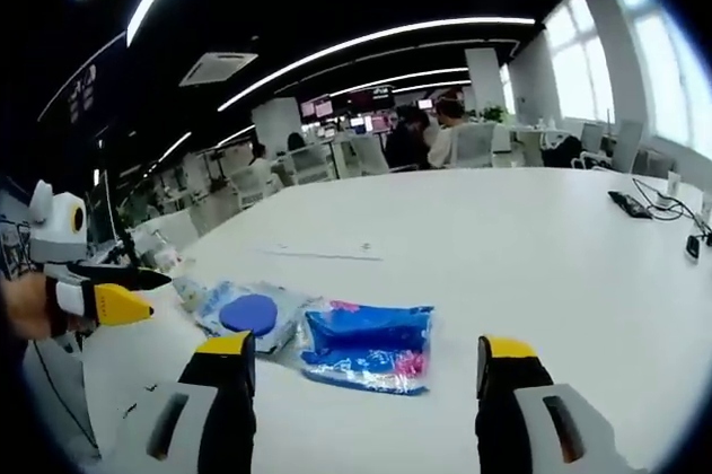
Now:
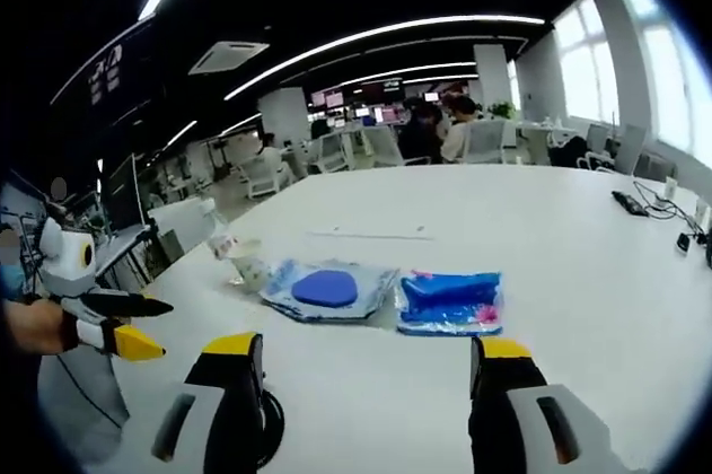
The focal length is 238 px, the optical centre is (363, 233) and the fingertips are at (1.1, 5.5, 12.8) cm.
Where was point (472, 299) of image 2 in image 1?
[395, 343]
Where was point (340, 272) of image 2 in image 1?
[265, 297]
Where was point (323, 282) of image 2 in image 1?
[246, 307]
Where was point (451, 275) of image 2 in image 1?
[382, 308]
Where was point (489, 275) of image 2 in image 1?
[420, 314]
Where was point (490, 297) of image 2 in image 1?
[418, 342]
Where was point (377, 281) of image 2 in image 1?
[296, 310]
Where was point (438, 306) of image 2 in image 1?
[352, 348]
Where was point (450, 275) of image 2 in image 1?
[381, 308]
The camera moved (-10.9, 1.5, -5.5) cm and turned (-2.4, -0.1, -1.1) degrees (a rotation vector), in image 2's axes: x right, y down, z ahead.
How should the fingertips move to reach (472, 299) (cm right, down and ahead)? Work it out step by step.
Match in image 1: (395, 343)
Lens distortion: too large to triangulate
Estimated depth: about 26.7 cm
Right of the camera: about 13.5 cm
Down from the camera: about 8.3 cm
Offset = (right, down, depth) - fingertips = (13.5, 8.3, 26.7) - (1.1, 5.5, 12.8) = (12.4, 2.8, 13.9) cm
Between the fingers? no
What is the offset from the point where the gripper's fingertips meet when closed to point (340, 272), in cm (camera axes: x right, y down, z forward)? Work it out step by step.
Match in image 1: (265, 297)
Lens distortion: too large to triangulate
Estimated depth: about 38.4 cm
Right of the camera = (x - centre x) * depth / focal length = (340 - 363) * 38.4 / 238 = -3.7 cm
Down from the camera = (y - centre y) * depth / focal length = (272 - 233) * 38.4 / 238 = 6.3 cm
Offset = (right, down, depth) - fingertips = (-3.7, 6.3, 38.4) - (1.1, 5.5, 12.8) = (-4.8, 0.8, 25.6) cm
Between the fingers? no
